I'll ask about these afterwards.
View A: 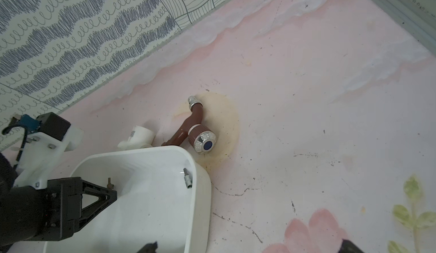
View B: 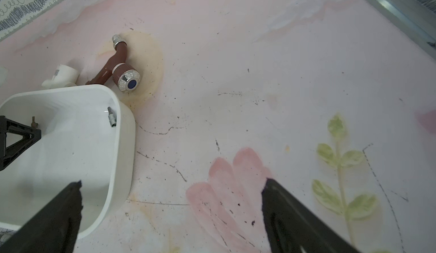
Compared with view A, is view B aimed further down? Yes
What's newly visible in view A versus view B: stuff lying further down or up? Up
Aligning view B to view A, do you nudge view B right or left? Right
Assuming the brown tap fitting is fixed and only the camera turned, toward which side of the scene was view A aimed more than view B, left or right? Left
